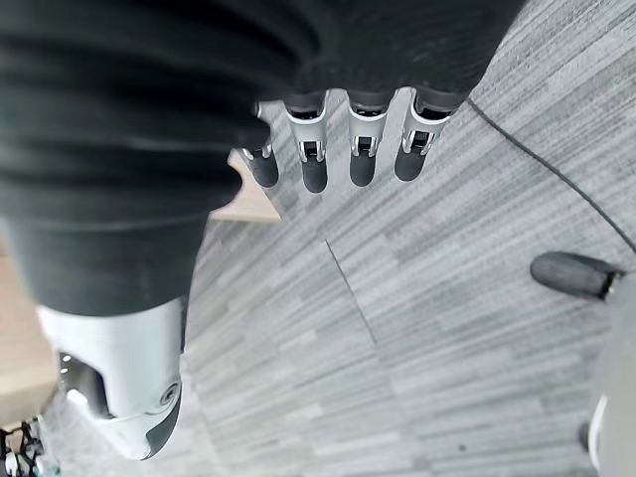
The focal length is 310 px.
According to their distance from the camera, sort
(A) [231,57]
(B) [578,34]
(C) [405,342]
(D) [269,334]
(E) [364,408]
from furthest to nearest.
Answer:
(D) [269,334]
(E) [364,408]
(C) [405,342]
(B) [578,34]
(A) [231,57]

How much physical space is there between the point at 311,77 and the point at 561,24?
658mm

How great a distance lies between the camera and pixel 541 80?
0.504 meters

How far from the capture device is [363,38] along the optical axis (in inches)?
2.49

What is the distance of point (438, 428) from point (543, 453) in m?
0.182

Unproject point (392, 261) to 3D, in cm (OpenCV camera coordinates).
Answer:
(20.4, 1.8, 70.5)

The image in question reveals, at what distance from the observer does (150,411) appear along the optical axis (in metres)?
0.079

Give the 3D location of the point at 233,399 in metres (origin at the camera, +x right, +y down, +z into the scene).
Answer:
(-0.251, 0.539, 1.165)

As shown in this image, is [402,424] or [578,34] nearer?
[578,34]

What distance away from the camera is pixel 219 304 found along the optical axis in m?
1.176

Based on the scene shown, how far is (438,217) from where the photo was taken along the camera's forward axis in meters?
0.632

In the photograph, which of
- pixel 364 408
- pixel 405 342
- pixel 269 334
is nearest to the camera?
pixel 405 342

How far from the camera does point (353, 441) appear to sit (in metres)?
0.821

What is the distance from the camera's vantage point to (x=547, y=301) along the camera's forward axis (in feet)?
1.768

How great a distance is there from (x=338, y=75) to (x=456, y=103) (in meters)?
0.063

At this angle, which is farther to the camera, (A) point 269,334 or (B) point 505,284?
(A) point 269,334

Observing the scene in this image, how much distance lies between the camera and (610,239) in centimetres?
47.4

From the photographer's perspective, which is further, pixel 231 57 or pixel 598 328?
pixel 598 328

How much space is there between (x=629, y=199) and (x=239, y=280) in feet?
3.101

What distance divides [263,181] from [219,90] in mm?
127

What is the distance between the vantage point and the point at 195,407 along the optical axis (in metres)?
1.360

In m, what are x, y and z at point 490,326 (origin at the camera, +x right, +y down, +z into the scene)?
(0.357, 0.137, 0.595)
